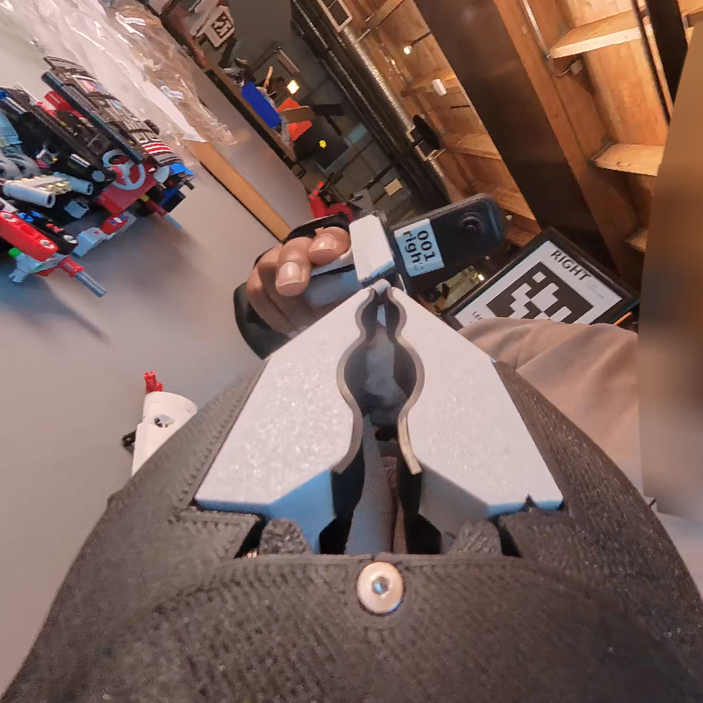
Input: Taking 0.1 metres as the threshold, is the spot at pixel (x=452, y=403) beyond it from the camera? Return JSON.
Output: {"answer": false}
Input: What is the distance between the camera and the spot at pixel (x=210, y=521) in m? Return JSON.
Output: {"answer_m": 0.066}
Input: What's the depth of the spot at pixel (x=195, y=317) in this frame in m? Return JSON.
Output: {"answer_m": 0.297}
Input: is the spot at pixel (x=652, y=68) nearer to camera compared to the spot at pixel (x=222, y=406)
Return JSON.
Output: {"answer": false}
